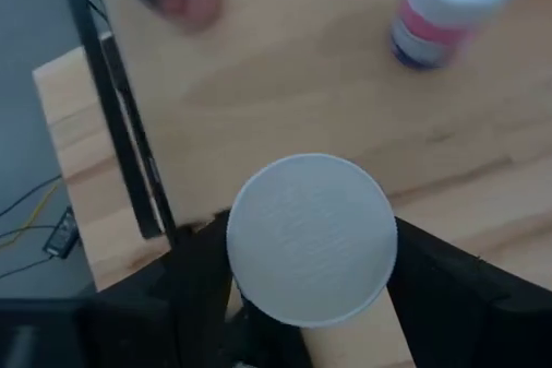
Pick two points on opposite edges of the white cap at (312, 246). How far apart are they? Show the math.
Real size ≈ 4.2 cm
Endpoints: (312, 154), (312, 328)
Size in pixels = 328 − 154 = 174 px
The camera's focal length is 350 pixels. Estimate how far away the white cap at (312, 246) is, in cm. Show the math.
Distance = focal length × real size ÷ size in pixels = 350 × 4.2 ÷ 174 = 8.4 cm
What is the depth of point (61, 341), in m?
0.03
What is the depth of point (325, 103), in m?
0.20
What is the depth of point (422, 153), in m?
0.33
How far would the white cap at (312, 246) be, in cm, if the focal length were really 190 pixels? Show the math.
Distance = focal length × real size ÷ size in pixels = 190 × 4.2 ÷ 174 = 4.6 cm
